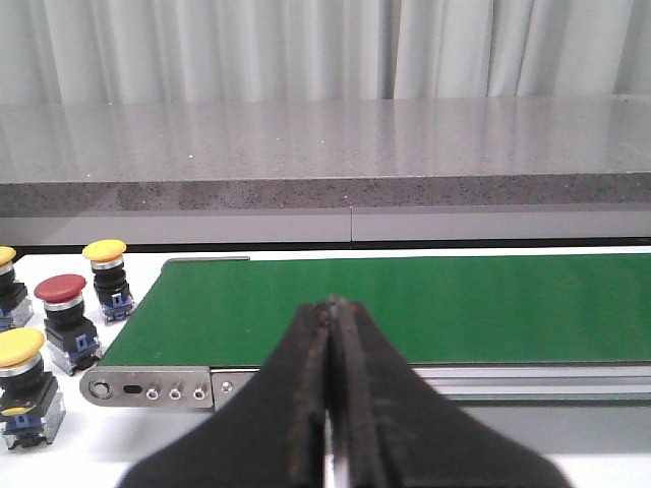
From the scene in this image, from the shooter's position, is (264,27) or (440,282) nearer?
(440,282)

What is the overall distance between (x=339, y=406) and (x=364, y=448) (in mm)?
30

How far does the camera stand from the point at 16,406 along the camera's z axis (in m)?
0.33

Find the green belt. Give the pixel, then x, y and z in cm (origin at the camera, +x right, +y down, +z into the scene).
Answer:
(407,306), at (6.0, 6.3, 37.1)

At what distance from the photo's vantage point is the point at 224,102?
1.17m

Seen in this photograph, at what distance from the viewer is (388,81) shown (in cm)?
116.7

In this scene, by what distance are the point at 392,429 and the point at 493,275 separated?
0.37 m

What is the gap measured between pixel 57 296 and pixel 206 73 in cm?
86.2

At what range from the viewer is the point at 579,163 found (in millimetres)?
618

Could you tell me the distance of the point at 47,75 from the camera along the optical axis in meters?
1.15

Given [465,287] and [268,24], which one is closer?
[465,287]

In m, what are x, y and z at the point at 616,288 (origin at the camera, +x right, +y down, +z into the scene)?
(0.222, 0.051, 0.384)

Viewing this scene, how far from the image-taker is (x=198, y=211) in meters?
0.62

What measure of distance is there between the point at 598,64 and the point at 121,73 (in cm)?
108.2

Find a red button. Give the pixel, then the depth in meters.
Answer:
[64, 310], 0.399 meters

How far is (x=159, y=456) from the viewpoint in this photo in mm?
61

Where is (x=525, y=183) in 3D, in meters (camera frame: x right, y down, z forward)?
(0.232, -0.044, 0.584)

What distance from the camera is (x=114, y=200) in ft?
2.00

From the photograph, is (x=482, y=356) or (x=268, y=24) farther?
(x=268, y=24)
